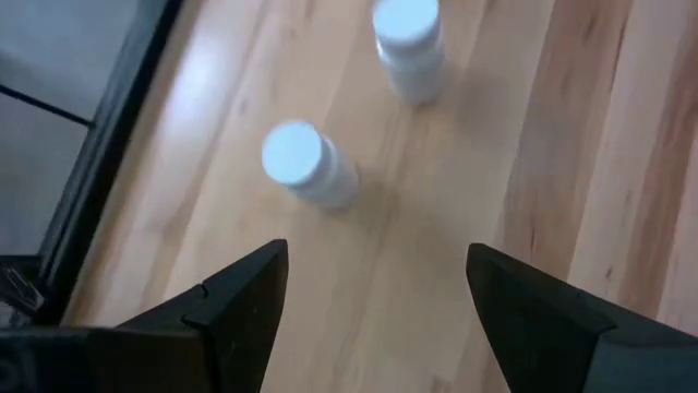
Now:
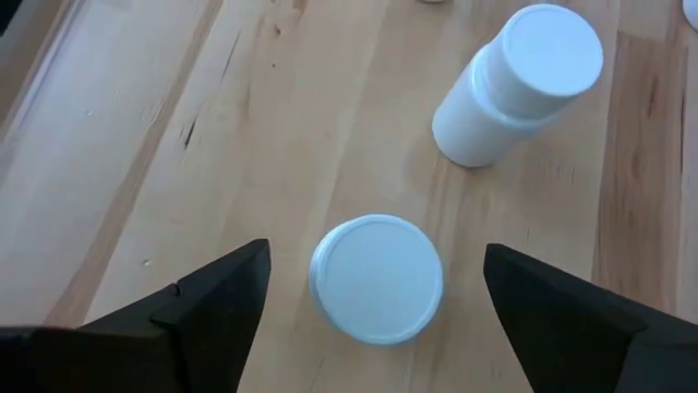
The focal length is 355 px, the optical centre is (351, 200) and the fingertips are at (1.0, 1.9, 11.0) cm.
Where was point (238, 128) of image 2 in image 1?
[270, 98]
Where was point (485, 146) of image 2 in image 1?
[409, 87]
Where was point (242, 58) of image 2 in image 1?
[273, 55]
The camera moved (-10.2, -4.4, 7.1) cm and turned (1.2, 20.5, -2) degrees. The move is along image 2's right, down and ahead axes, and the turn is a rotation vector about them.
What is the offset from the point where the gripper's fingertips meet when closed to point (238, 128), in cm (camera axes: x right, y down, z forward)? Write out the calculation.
In image 1: (270, 98)
Lens distortion: small
With the camera's turn undone = (270, 98) rotated by (-1.2, -20.5, 2) degrees = (123, 84)
Disparity in x = 123 − 238 = -115 px
Pixels from centre = 123 − 351 = -228 px
Depth = (focal length × move right − pixels from centre × move ahead) ÷ disparity = (355 × (-10.2) − (-228) × 7.1) ÷ (-115) = (-3621 − (-1618.8)) ÷ (-115) = -2002.2 ÷ (-115) = 17.4 cm
Right of the camera = (x − centre x) × depth ÷ focal length = (238 − 351) × 17.4 ÷ 355 = -5.5 cm
Down from the camera = (y − centre y) × depth ÷ focal length = (128 − 200) × 17.4 ÷ 355 = -3.5 cm
Offset = (right, down, depth) − fingertips = (-5.5, -3.5, 17.4) − (1.0, 1.9, 11.0) = (-6.5, -5.4, 6.4) cm
Between the fingers? no
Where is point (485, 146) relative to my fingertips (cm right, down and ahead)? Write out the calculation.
In image 1: (409, 87)
Lens distortion: small
With the camera's turn undone = (409, 87) rotated by (-1.2, -20.5, 2) degrees = (284, 95)
Disparity in x = 284 − 485 = -201 px
Pixels from centre = 284 − 351 = -67 px
Depth = (focal length × move right − pixels from centre × move ahead) ÷ disparity = (355 × (-10.2) − (-67) × 7.1) ÷ (-201) = (-3621 − (-475.7)) ÷ (-201) = -3145.3 ÷ (-201) = 15.6 cm
Right of the camera = (x − centre x) × depth ÷ focal length = (485 − 351) × 15.6 ÷ 355 = 5.9 cm
Down from the camera = (y − centre y) × depth ÷ focal length = (146 − 200) × 15.6 ÷ 355 = -2.4 cm
Offset = (right, down, depth) − fingertips = (5.9, -2.4, 15.6) − (1.0, 1.9, 11.0) = (4.9, -4.3, 4.6) cm
Between the fingers? no
